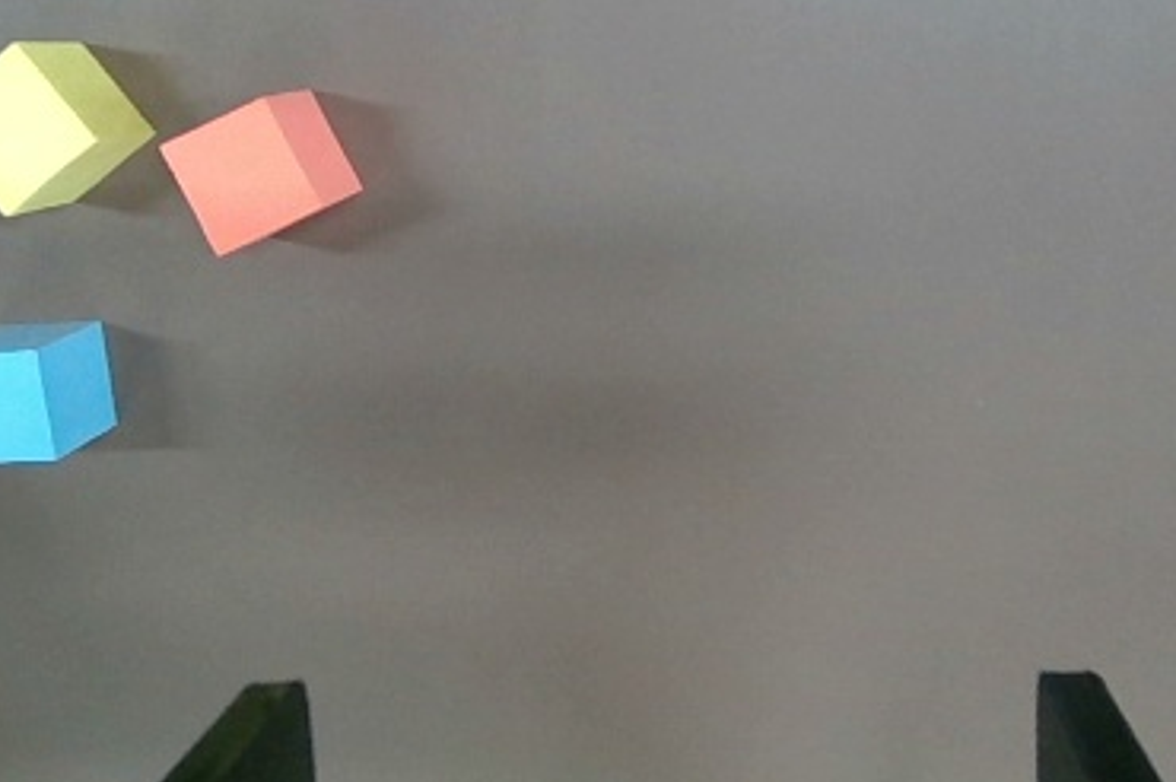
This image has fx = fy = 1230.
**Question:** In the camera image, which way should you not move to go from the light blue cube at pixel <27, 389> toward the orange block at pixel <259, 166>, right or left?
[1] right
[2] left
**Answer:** [2]

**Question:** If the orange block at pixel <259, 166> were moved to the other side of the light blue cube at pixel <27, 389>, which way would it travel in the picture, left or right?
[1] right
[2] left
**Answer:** [2]

